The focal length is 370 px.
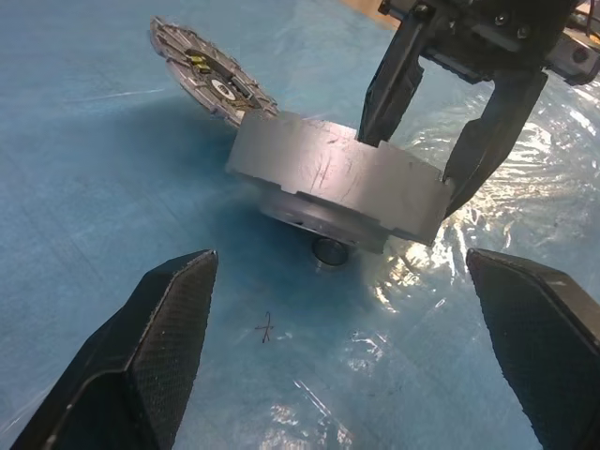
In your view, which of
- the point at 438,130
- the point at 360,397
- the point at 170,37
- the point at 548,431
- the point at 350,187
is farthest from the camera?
the point at 438,130

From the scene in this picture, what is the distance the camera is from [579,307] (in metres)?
0.066

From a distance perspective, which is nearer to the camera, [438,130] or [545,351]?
[545,351]

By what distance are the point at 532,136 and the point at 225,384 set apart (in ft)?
1.305

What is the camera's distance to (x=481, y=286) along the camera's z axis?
0.097 metres

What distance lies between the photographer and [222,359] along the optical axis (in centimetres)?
14.5

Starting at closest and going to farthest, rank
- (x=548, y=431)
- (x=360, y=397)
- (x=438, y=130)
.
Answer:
(x=548, y=431), (x=360, y=397), (x=438, y=130)

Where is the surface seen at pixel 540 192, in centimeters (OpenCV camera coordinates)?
(20.0, -2.9, 30.6)

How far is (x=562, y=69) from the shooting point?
5.73 inches

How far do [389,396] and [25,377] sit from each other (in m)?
0.135

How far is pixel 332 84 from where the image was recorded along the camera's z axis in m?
0.345

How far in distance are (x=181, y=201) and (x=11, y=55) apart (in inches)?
6.97

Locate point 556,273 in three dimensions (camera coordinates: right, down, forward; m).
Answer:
(0.052, 0.009, 0.075)

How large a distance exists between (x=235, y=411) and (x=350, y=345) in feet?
0.187

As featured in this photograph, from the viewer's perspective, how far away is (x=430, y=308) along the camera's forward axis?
0.190m

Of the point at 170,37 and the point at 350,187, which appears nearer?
the point at 350,187

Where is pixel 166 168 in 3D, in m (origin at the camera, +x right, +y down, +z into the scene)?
(-0.077, -0.034, 0.211)

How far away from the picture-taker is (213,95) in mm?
183

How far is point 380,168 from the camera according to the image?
129 millimetres

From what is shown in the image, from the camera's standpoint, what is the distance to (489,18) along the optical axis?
0.140m

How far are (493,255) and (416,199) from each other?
4.6 centimetres

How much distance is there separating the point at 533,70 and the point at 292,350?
15.5 centimetres

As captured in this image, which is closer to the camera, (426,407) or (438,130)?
(426,407)
